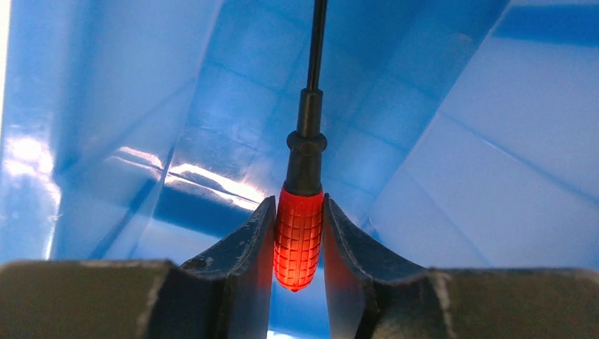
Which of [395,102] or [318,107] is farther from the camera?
[395,102]

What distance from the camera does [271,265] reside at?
0.373 ft

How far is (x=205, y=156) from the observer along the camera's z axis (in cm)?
17.2

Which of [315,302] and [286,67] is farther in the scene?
[315,302]

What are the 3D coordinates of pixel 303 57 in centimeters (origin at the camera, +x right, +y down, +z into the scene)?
(0.1, -5.7, 15.5)

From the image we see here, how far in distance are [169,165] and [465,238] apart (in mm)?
154

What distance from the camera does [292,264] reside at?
131mm

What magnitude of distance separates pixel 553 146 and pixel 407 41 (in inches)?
3.29

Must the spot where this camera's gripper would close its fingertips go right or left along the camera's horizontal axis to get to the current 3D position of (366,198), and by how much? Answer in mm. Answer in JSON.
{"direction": "right", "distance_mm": 44}

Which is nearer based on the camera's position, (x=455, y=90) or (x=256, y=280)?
(x=256, y=280)

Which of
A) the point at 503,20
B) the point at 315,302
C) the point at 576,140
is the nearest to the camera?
the point at 576,140

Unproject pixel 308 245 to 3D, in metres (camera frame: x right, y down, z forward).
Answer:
(0.003, 0.032, 0.129)

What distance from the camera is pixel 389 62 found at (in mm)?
161

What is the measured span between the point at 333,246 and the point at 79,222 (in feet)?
0.217

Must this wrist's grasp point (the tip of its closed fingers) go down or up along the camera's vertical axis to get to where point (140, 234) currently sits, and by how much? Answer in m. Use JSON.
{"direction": "down", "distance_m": 0.019}

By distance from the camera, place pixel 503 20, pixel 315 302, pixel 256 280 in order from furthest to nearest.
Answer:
1. pixel 315 302
2. pixel 503 20
3. pixel 256 280

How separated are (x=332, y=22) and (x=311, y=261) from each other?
114 millimetres

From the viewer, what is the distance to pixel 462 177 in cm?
14.3

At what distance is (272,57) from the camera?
0.502 feet

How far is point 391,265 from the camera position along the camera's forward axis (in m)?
0.071

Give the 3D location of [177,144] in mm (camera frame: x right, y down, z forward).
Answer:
(-68, -14, 167)

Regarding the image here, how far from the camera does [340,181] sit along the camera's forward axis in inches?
7.50

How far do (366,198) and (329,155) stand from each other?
0.134 ft

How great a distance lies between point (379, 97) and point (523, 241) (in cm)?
9.7

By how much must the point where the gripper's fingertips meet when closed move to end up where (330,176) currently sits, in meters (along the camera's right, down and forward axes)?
(0.019, -0.013, 0.039)

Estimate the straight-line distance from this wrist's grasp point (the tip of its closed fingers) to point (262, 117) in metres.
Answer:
0.052

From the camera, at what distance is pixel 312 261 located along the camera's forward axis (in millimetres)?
134
